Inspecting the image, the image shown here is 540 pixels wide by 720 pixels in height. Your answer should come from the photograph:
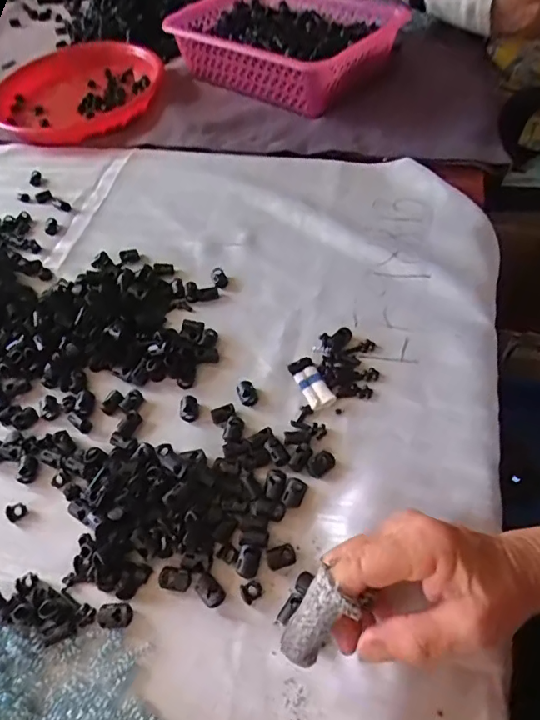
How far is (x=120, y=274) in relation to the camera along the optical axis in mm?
473

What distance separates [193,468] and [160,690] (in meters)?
0.14

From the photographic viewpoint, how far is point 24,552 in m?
0.34

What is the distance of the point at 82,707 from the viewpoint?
0.27 m

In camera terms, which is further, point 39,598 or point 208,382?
point 208,382

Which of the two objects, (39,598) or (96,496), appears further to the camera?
(96,496)

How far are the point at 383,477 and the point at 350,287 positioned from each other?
0.602 feet

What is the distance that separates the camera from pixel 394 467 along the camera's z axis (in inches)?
13.92

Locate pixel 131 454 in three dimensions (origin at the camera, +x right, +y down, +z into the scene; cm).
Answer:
(-10.3, 7.0, 36.6)

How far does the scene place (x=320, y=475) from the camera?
1.167ft

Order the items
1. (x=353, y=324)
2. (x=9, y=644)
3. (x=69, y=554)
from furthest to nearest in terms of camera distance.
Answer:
(x=353, y=324) → (x=69, y=554) → (x=9, y=644)

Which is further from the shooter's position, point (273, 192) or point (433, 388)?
point (273, 192)

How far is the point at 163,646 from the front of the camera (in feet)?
0.98

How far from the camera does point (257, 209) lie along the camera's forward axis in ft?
1.75

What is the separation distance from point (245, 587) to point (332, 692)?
77mm

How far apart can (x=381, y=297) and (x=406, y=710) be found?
30.8 cm

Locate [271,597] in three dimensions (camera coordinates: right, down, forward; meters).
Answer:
(0.001, 0.151, 0.313)

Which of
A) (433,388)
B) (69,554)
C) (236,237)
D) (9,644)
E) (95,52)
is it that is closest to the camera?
(9,644)

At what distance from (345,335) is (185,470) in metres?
0.17

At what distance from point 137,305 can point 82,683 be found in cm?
29.3

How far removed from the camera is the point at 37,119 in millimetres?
681

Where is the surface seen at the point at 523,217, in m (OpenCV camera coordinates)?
(0.346, -0.193, 0.708)

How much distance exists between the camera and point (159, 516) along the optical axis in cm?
34.0
